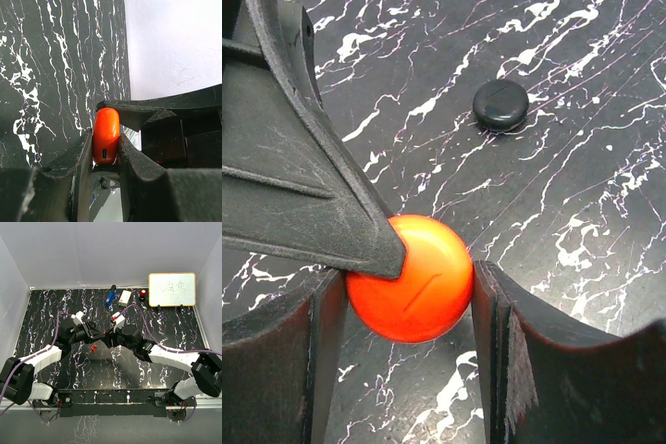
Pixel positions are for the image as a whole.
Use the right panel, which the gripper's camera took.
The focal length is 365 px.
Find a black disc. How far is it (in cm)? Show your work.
Pixel: (499, 103)
Opposite edges: (473, 105), (528, 105)
Apparent size = 528 - 473 = 55 px
Physical size ≈ 4.8 cm
Distance = focal length * physical size / apparent size = 365 * 4.8 / 55 = 31.9 cm
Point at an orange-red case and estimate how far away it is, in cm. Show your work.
Pixel: (411, 277)
Opposite edges: (376, 332), (452, 231)
Apparent size = sqrt((452 - 376)^2 + (332 - 231)^2) = 126 px
Physical size ≈ 4.8 cm
Distance = focal length * physical size / apparent size = 365 * 4.8 / 126 = 13.9 cm
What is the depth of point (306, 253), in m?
0.122
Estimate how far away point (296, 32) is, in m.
0.151
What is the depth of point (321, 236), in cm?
12.5
